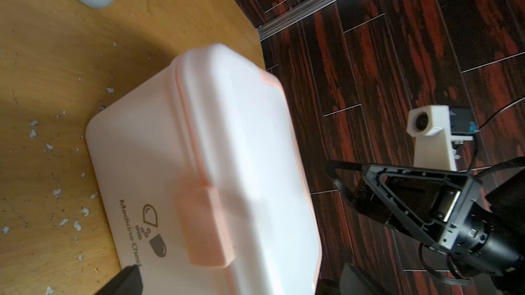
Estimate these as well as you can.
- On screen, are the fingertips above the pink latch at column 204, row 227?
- No.
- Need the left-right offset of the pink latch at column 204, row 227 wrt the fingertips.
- I need to move sideways to line up with the pink latch at column 204, row 227, and the move is 0.8 inches to the left.
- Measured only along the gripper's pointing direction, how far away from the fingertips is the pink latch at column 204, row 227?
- For the fingertips to be even with the pink latch at column 204, row 227, the arm must advance 1.4 inches.
